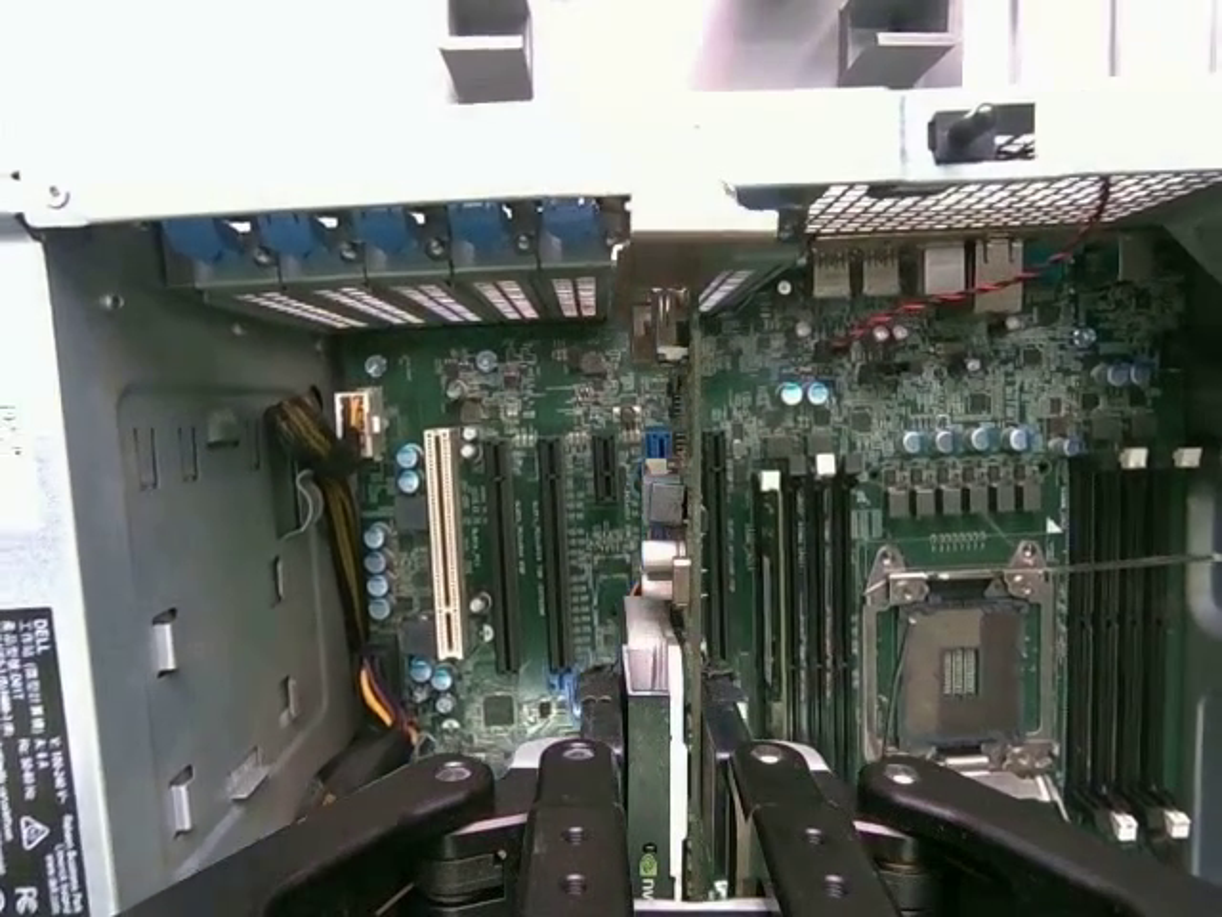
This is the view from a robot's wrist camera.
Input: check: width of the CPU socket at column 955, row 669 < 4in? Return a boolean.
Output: true
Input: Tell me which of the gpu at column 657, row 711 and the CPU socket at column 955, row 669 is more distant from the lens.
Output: CPU socket
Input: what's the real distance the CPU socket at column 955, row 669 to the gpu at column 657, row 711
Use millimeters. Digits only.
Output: 207
